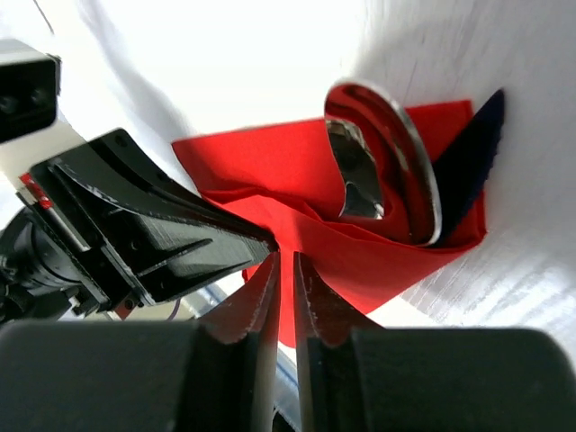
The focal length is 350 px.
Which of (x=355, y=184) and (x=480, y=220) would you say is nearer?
(x=480, y=220)

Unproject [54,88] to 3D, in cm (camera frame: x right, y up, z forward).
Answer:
(-14.2, 7.6, 21.1)

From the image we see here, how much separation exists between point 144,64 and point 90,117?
0.229 meters

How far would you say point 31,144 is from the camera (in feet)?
0.599

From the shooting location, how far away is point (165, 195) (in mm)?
191

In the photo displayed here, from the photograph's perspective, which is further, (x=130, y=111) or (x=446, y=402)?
(x=130, y=111)

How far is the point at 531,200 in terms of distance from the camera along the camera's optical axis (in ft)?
0.252

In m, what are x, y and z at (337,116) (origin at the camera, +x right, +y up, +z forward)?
(0.013, 0.028, 0.100)

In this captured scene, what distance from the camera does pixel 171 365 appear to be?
0.034 meters

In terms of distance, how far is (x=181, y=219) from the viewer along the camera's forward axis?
17.9 centimetres

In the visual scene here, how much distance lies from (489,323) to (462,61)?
0.082 m

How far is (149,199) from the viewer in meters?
0.184

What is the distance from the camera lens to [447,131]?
0.080 meters

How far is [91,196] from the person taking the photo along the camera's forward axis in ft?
0.615

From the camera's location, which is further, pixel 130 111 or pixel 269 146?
pixel 130 111

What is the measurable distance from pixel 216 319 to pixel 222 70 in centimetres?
10.8

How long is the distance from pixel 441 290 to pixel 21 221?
23.8 centimetres
